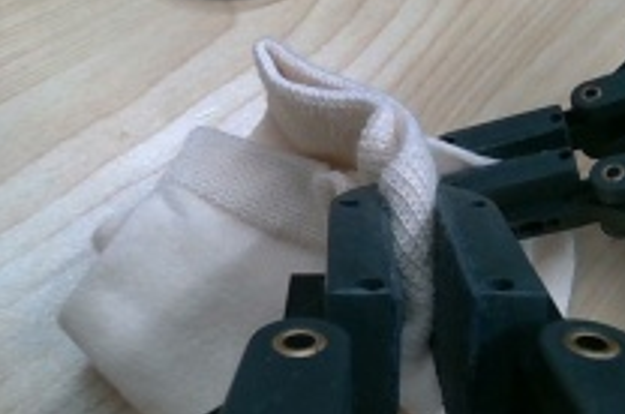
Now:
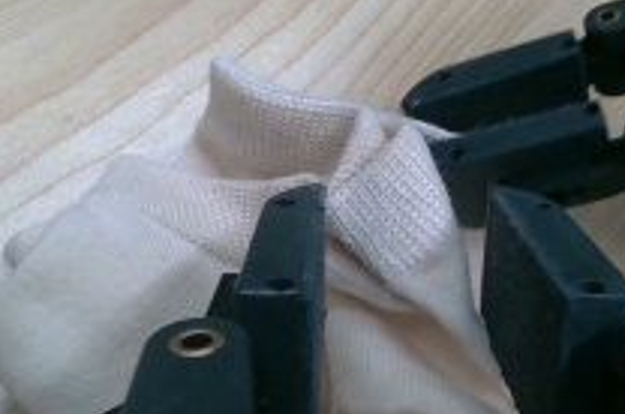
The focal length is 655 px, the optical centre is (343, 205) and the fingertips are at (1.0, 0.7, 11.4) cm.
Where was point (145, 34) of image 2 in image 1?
[193, 58]
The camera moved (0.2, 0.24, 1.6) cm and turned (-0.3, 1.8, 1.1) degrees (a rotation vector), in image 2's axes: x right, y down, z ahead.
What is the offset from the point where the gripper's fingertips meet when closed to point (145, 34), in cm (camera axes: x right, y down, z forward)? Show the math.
Same point in image 1: (193, 58)
Lens distortion: small
With the camera's turn undone = (193, 58) rotated by (0.3, -1.8, -1.1) degrees = (168, 56)
Parallax in x = 168 - 145 = 23 px
Pixels from centre = 168 - 343 = -175 px
Depth = (focal length * move right - pixels from centre * move ahead) / parallax = (655 * 0.2 - (-175) * 1.6) / 23 = (131 - (-280)) / 23 = 411 / 23 = 17.9 cm
Right of the camera = (x - centre x) * depth / focal length = (145 - 343) * 17.9 / 655 = -5.4 cm
Down from the camera = (y - centre y) * depth / focal length = (34 - 205) * 17.9 / 655 = -4.7 cm
Offset = (right, down, depth) - fingertips = (-5.4, -4.7, 17.9) - (1.0, 0.7, 11.4) = (-6.4, -5.4, 6.5) cm
Between the fingers? no
